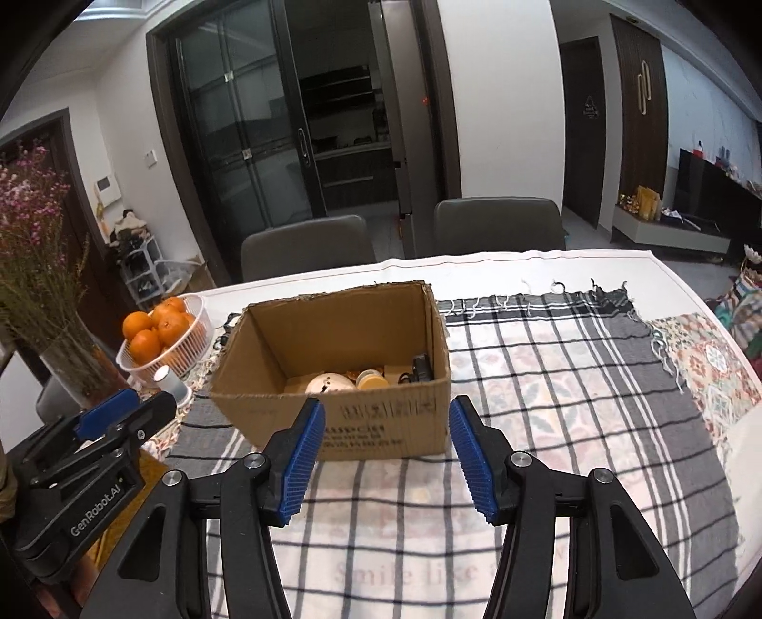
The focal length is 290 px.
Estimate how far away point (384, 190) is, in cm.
318.9
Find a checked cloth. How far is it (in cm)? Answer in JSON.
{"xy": [385, 538], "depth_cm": 25.6}
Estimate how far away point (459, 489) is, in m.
0.287
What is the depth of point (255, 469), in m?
0.070
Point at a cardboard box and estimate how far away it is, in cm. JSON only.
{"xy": [284, 342], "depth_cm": 39.4}
